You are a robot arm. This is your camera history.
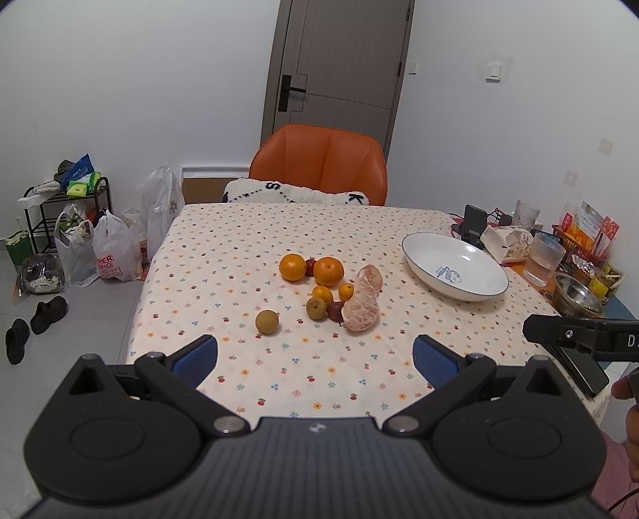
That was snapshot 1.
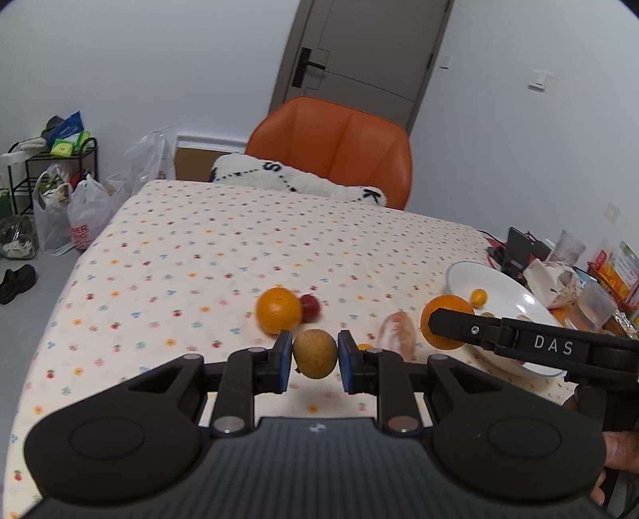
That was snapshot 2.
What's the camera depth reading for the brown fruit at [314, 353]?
around 13.4cm

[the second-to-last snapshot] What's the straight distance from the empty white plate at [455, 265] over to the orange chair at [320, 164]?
around 66.4cm

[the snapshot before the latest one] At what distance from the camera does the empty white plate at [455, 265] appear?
around 52.6cm

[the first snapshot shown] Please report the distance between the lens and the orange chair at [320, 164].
around 101.9cm

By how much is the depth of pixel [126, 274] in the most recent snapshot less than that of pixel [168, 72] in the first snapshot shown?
105.8cm

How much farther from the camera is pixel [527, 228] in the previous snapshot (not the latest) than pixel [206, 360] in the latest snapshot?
46.3cm

